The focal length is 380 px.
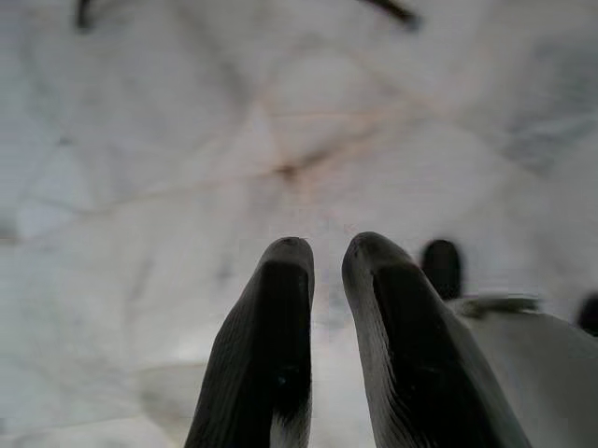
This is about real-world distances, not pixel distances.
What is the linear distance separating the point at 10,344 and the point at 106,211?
36.3cm

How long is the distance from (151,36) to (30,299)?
1.962 feet

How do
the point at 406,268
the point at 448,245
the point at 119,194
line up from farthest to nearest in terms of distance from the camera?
the point at 119,194, the point at 448,245, the point at 406,268

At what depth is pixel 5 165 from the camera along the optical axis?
0.808 metres

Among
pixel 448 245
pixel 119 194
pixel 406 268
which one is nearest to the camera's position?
pixel 406 268

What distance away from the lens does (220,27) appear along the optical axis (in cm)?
74.7

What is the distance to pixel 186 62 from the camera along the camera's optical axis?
751 mm

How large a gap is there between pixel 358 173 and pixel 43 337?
724mm

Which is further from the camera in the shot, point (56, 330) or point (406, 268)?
point (56, 330)

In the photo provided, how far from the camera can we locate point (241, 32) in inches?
29.12

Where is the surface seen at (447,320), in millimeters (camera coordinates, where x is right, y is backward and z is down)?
(25, -65, 17)

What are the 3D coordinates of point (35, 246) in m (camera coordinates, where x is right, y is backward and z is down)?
(-0.557, -0.790, 0.050)

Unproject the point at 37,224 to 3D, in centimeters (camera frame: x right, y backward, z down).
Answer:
(-55.3, -79.0, 0.3)

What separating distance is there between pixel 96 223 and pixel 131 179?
4.54 inches

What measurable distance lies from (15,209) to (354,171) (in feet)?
2.351

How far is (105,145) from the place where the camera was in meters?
0.766

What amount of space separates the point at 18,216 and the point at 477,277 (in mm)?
904

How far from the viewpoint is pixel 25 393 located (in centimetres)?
79.6

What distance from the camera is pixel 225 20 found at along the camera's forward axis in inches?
29.39

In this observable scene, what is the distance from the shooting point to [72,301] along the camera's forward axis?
77.2cm

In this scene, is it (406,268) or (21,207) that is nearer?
(406,268)

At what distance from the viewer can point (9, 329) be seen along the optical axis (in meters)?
0.802

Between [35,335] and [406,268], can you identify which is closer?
[406,268]
